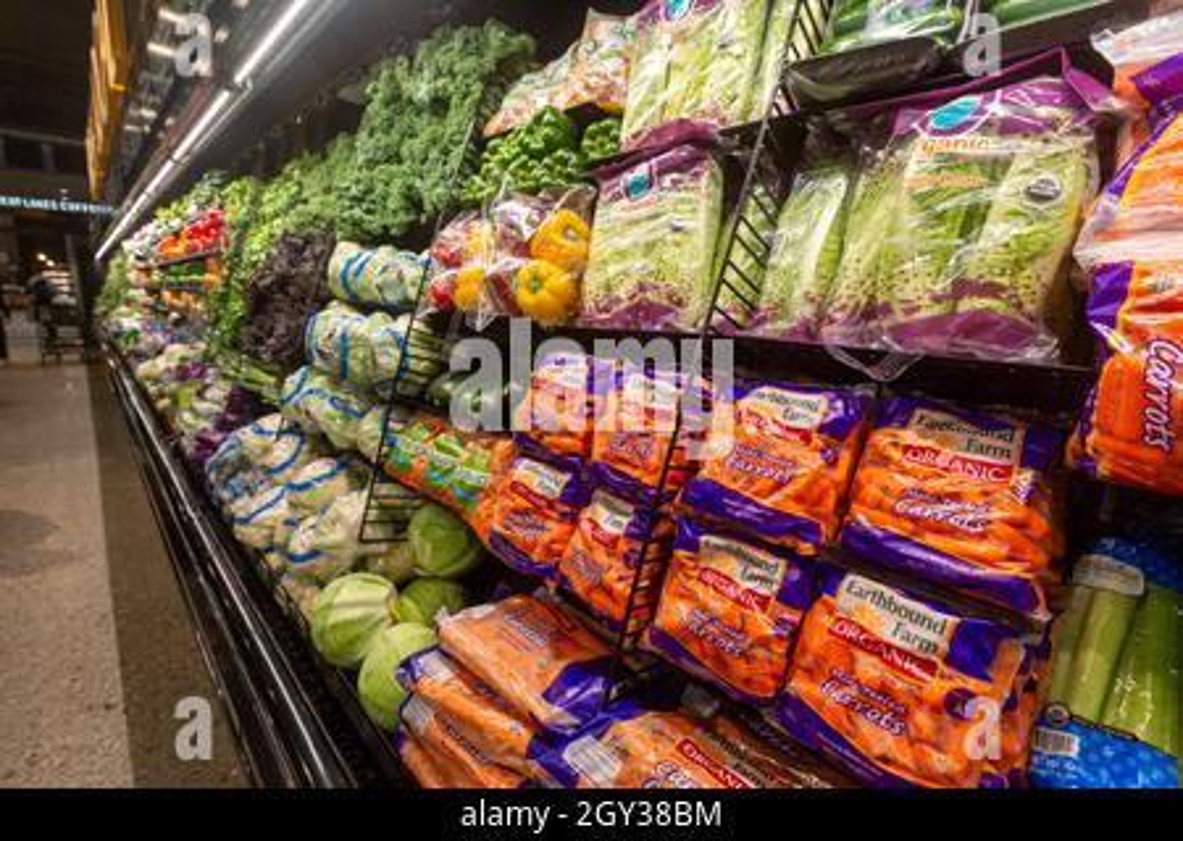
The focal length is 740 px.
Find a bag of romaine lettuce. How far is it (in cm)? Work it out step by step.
Position in the image: (655, 243)
Opposite edges: (629, 327), (682, 145)
Size in the image = sqrt((682 - 629)^2 + (327 - 145)^2) = 190 px
Actual size ≈ 23.8 cm
Distance = focal length * actual size / size in the image = 740 * 23.8 / 190 = 92.7 cm
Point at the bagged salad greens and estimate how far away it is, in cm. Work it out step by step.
Position in the image: (971, 222)
Opposite edges: (884, 345), (1073, 69)
Size in the image = sqrt((1073 - 884)^2 + (345 - 69)^2) = 335 px
Actual size ≈ 29.9 cm
Distance = focal length * actual size / size in the image = 740 * 29.9 / 335 = 66.0 cm
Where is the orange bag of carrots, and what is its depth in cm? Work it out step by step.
Position in the image: (897, 684)
Opposite edges: (797, 642), (997, 726)
Size in the image = sqrt((997 - 797)^2 + (726 - 642)^2) = 217 px
Actual size ≈ 18.6 cm
Distance = focal length * actual size / size in the image = 740 * 18.6 / 217 = 63.4 cm
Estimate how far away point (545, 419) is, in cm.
99.7
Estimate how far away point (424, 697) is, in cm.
100.2
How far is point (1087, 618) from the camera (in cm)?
66.3
